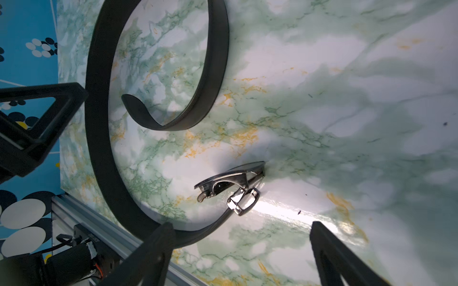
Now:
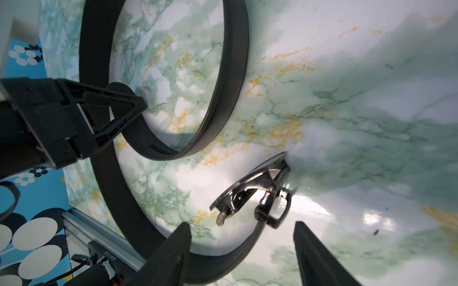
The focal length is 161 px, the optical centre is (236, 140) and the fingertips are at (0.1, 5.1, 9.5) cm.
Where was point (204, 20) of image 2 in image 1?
[196, 45]
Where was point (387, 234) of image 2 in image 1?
[305, 214]
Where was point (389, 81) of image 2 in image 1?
[310, 105]
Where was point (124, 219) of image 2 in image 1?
[114, 201]
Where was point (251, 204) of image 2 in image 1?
[225, 193]
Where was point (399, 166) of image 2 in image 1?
[314, 164]
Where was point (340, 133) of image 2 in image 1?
[280, 138]
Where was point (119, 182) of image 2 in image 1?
[112, 168]
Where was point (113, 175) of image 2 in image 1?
[107, 162]
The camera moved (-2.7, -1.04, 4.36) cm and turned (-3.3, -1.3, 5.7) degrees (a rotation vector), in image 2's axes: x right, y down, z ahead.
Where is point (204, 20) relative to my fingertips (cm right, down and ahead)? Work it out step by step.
In image 1: (196, 45)
Lens distortion: small
Without the rotation = (196, 45) rotated by (3.3, 1.3, -5.7) degrees = (189, 37)
Disparity in y = 37 - 20 = 17 px
Pixels from centre = 37 - 140 = -103 px
Depth = (focal length * move down - pixels from centre * move ahead) / disparity = (161 * (-1.04) - (-103) * 4.36) / 17 = (-167.44 - (-449.08)) / 17 = 281.64 / 17 = 16.6 cm
Right of the camera: about -3.3 cm
Down from the camera: about -11.6 cm
From the fingertips = (right, down, depth) - fingertips = (-3.3, -11.6, 16.6) - (0.1, 5.1, 9.5) = (-3.4, -16.7, 7.1) cm
Between the fingers? no
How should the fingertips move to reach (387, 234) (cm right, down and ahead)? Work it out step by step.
In image 1: (305, 214)
Lens distortion: small
Without the rotation = (305, 214) rotated by (3.3, 1.3, -5.7) degrees = (314, 197)
Disparity in x = 314 - 387 = -73 px
Pixels from centre = 314 - 236 = 78 px
Depth = (focal length * move right - pixels from centre * move ahead) / disparity = (161 * (-2.7) - 78 * 4.36) / (-73) = (-434.7 - 340.08) / (-73) = -774.78 / (-73) = 10.6 cm
Right of the camera: about 10.0 cm
Down from the camera: about 5.9 cm
From the fingertips = (right, down, depth) - fingertips = (10.0, 5.9, 10.6) - (0.1, 5.1, 9.5) = (9.9, 0.8, 1.1) cm
Between the fingers? no
